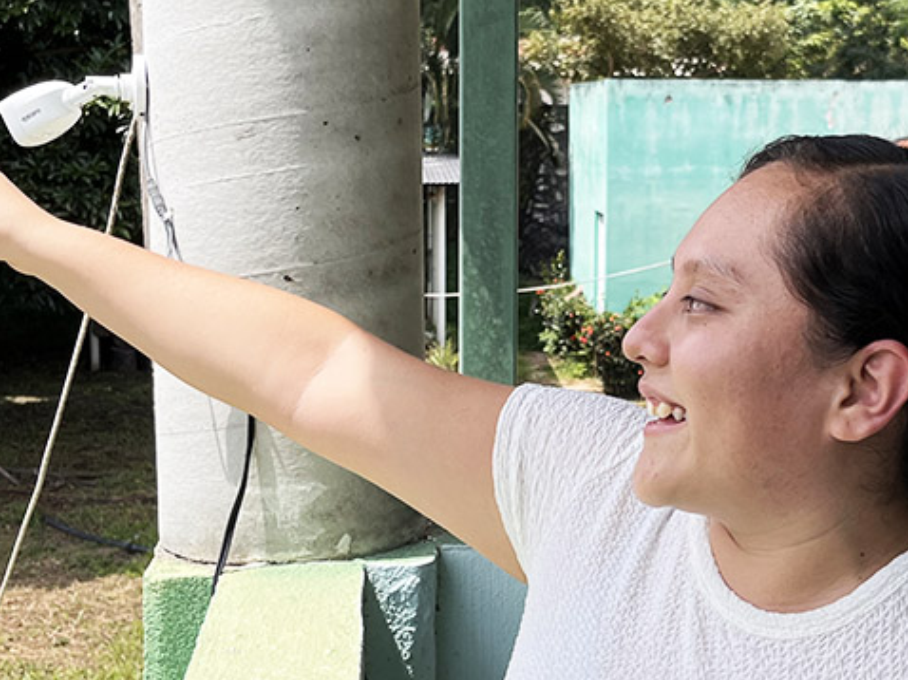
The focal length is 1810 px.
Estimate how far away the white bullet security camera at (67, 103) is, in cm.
221.3
